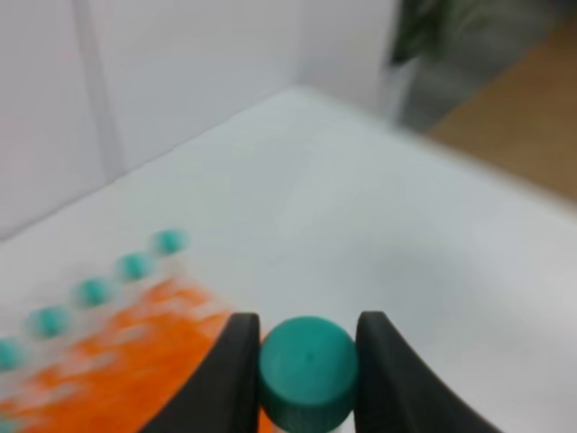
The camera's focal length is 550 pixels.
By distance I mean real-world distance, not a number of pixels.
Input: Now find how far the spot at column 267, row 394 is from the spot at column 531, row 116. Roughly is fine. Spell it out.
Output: Two hundred forty centimetres.
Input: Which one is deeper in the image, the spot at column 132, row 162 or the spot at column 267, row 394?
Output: The spot at column 132, row 162.
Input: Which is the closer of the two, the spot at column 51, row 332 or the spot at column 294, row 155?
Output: The spot at column 51, row 332.
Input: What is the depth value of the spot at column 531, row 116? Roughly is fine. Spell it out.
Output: Two hundred twenty-six centimetres.
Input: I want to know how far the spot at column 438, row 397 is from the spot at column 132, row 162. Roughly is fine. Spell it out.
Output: Sixty-one centimetres.
